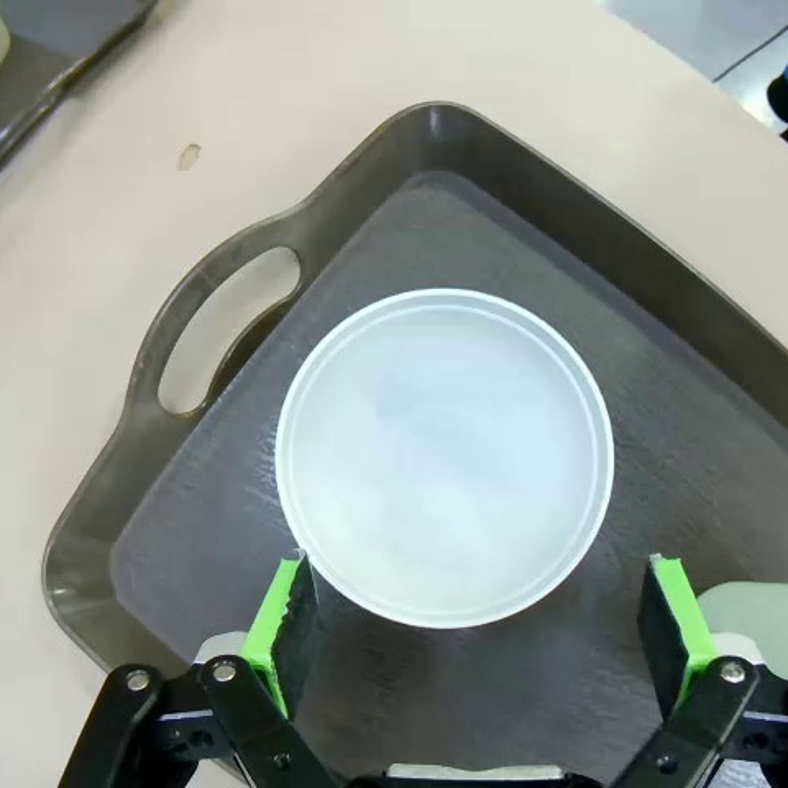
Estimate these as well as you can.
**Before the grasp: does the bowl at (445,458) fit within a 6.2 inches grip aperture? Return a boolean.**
true

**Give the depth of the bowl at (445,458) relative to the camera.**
around 0.239 metres

